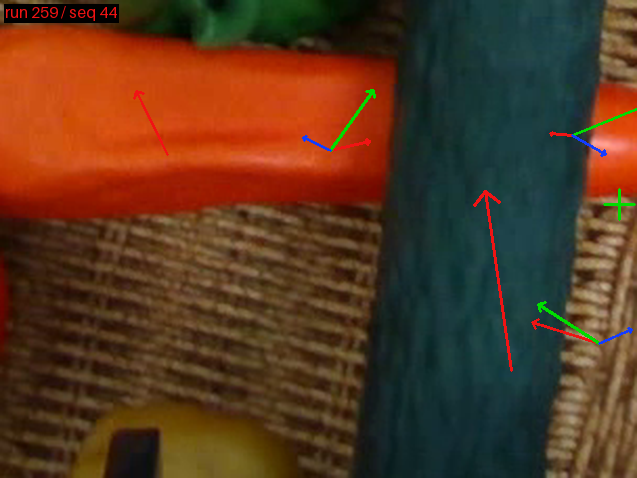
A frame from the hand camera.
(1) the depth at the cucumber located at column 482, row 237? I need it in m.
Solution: 0.228 metres
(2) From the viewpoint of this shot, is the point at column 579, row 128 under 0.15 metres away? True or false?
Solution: False
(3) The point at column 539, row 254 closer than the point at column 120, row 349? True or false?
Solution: True
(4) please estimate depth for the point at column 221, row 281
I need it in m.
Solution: 0.293 metres
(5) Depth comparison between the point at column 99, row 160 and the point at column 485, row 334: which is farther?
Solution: The point at column 99, row 160
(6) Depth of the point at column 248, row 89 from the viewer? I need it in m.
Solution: 0.268 metres
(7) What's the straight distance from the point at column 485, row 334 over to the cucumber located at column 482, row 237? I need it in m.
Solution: 0.018 metres
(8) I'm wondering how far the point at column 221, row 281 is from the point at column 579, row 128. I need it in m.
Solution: 0.093 metres
